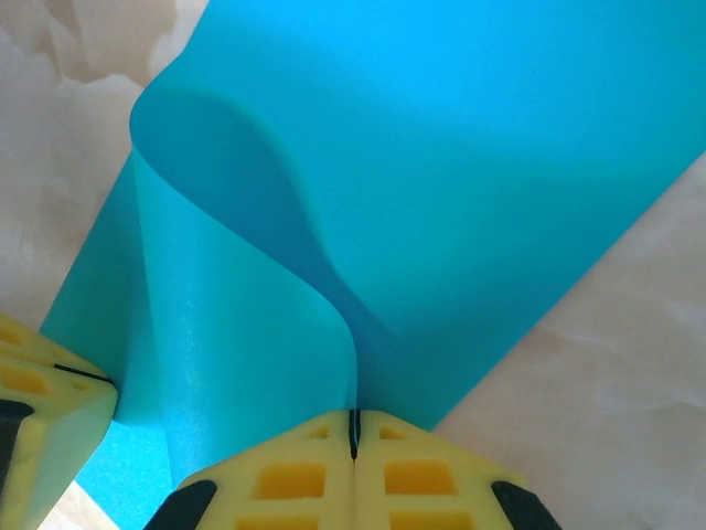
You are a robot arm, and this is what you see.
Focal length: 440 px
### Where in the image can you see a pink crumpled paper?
This photo doesn't show any pink crumpled paper.

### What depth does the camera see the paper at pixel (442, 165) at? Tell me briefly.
8.4 cm, roughly.

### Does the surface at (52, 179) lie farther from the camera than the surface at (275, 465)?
Yep.

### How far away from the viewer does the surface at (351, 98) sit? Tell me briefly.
About 8.7 cm from the camera.

